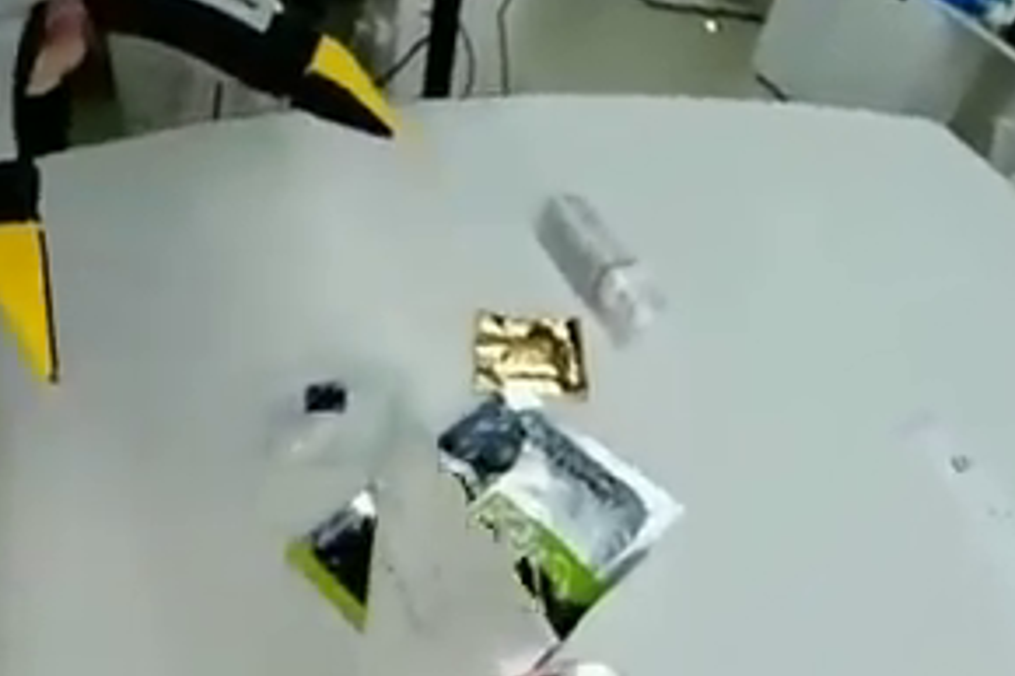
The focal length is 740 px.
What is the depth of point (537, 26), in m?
2.71
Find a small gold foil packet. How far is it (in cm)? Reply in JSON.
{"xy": [523, 355], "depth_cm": 42.4}
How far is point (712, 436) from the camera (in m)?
0.40
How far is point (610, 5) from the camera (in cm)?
305.3
